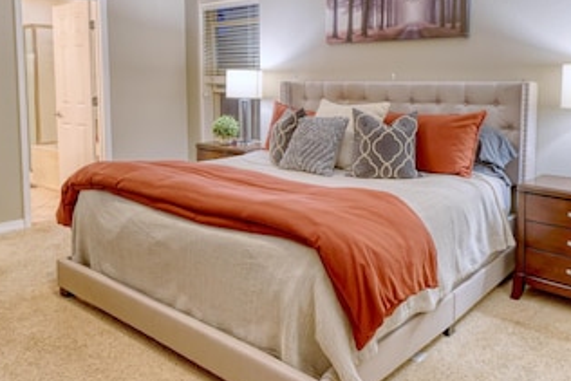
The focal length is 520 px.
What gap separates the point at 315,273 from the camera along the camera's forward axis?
1.94 metres

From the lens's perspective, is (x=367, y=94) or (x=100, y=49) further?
(x=100, y=49)

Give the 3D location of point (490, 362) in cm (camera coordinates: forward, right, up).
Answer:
(251, 94, -77)

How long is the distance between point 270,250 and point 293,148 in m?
1.44

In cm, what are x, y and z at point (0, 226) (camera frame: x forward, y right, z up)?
(453, -242, -28)

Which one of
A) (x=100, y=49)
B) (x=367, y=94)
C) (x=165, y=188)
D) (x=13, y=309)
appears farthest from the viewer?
(x=100, y=49)

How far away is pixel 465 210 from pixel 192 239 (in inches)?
54.5

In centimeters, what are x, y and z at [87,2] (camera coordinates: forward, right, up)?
(487, -194, 185)

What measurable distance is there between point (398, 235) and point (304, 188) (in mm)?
681

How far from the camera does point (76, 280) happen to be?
3.04 meters

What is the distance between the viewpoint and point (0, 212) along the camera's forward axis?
4512mm

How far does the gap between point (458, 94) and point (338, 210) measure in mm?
1801

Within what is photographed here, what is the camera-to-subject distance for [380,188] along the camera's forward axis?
9.17 feet

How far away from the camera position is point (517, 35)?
3.33m

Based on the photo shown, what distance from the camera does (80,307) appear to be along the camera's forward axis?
309 centimetres

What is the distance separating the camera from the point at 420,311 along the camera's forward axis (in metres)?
2.34

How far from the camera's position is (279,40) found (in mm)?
4697

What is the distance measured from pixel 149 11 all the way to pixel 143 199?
10.7 ft

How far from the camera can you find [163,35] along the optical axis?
212 inches

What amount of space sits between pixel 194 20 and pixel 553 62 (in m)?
3.68

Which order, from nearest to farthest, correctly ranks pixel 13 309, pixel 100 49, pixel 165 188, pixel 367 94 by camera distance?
pixel 165 188 → pixel 13 309 → pixel 367 94 → pixel 100 49

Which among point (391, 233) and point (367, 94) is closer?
point (391, 233)
